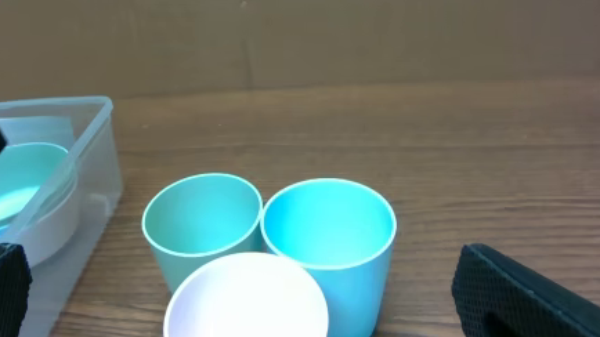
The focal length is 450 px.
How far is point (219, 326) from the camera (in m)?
0.216
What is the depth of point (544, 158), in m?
0.418
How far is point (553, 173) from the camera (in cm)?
39.6
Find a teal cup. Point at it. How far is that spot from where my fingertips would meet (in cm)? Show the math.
Where the fingertips would meet: pixel (234, 270), depth ≈ 9.5 cm
Teal cup: pixel (329, 225), depth ≈ 29.6 cm
Ahead = object depth − fingertip depth = 29.6 − 9.5 = 20.1 cm
Right of the fingertips ≈ 6.3 cm
Down from the fingertips ≈ 4.4 cm
Distance = √(ahead² + right² + down²) = √(20.1² + 6.3² + 4.4²) = 21.5 cm
